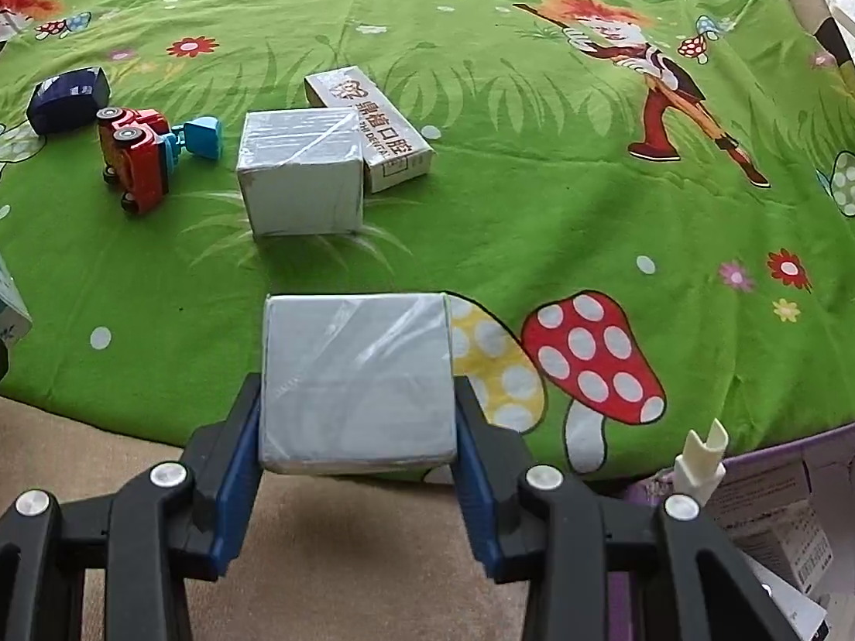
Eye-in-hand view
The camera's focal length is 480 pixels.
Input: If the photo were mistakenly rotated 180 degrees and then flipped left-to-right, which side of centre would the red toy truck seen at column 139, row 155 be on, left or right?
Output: Left.
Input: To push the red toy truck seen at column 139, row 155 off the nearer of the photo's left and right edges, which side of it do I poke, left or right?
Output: Right.
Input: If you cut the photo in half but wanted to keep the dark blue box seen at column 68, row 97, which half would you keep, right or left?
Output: Left.
